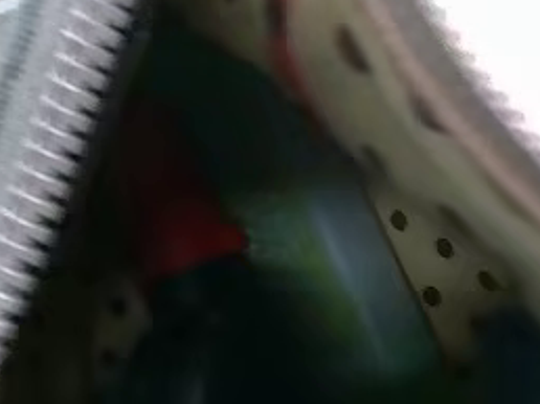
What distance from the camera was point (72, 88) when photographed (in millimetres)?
57

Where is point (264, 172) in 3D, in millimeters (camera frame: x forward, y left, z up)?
(100, 1, 3)

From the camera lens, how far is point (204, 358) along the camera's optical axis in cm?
7.5

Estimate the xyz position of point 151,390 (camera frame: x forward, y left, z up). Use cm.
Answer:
(7.0, 1.0, -1.6)

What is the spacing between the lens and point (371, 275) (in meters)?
0.097

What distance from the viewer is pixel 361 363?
0.318 feet

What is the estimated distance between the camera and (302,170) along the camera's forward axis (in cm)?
9.9

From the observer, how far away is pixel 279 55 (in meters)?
0.075

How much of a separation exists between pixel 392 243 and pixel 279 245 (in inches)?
0.54

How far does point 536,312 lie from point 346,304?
1.15 inches

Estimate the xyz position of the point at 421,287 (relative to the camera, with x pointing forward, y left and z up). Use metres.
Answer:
(0.095, -0.018, -0.010)

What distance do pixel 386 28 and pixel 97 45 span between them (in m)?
0.020

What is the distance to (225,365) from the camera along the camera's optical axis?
8.1 centimetres

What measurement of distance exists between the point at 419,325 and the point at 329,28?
4.7cm

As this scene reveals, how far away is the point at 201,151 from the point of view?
0.101 meters

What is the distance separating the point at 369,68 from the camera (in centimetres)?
5.7

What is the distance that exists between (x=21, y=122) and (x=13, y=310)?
0.54 inches
